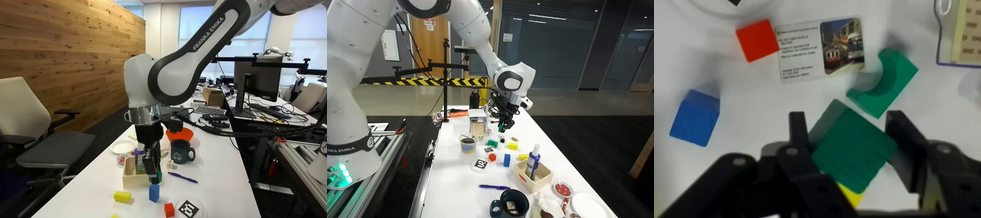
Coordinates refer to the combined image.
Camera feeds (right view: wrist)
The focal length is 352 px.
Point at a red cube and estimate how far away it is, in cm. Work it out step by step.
Location: (757, 40)
Opposite edges: (741, 47), (774, 33)
Size in the image = sqrt((774 - 741)**2 + (47 - 33)**2) = 36 px
Real size ~ 3.1 cm
Distance = focal length * real size / size in the image = 352 * 3.1 / 36 = 30.3 cm
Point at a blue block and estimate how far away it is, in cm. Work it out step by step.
Location: (696, 118)
Opposite edges: (678, 110), (714, 125)
Size in the image = sqrt((714 - 678)**2 + (125 - 110)**2) = 39 px
Real size ~ 2.9 cm
Distance = focal length * real size / size in the image = 352 * 2.9 / 39 = 26.2 cm
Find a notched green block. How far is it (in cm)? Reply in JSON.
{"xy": [884, 83], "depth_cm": 34.4}
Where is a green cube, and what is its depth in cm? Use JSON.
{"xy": [853, 148], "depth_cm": 15.0}
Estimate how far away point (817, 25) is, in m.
0.333
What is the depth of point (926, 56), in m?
0.358
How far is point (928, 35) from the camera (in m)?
0.354
